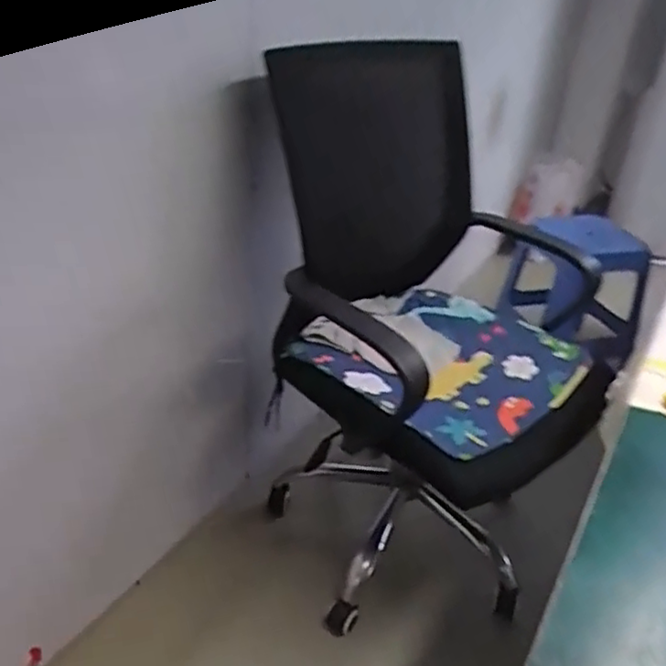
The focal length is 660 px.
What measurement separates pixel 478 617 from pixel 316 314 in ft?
2.20

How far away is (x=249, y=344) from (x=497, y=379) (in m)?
0.46

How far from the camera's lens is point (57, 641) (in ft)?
3.79

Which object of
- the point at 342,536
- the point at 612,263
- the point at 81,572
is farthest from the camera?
the point at 612,263

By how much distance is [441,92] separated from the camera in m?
1.08

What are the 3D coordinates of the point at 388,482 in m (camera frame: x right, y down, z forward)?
(0.121, 0.328, 1.440)

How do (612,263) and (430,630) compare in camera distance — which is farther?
(612,263)

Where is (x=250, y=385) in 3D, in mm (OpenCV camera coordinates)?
(-168, 106, 1328)

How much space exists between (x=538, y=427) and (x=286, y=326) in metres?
0.47

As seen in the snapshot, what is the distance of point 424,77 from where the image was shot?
3.303 feet

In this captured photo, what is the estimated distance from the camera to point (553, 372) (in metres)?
1.24

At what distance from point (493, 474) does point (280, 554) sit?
1.942 ft

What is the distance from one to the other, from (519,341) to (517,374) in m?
0.11

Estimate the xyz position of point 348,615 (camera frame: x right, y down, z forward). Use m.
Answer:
(0.028, 0.526, 1.224)

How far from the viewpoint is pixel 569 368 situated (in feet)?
4.06

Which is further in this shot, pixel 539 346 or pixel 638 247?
pixel 638 247

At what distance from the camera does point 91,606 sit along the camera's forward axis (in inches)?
45.52

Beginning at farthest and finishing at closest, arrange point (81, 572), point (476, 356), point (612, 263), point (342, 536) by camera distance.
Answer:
point (612, 263), point (342, 536), point (476, 356), point (81, 572)

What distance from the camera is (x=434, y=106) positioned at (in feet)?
3.50

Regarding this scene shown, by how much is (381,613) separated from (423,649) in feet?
0.33

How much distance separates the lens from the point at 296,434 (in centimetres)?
139.6

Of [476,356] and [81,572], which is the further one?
[476,356]

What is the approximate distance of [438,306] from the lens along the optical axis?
1395mm
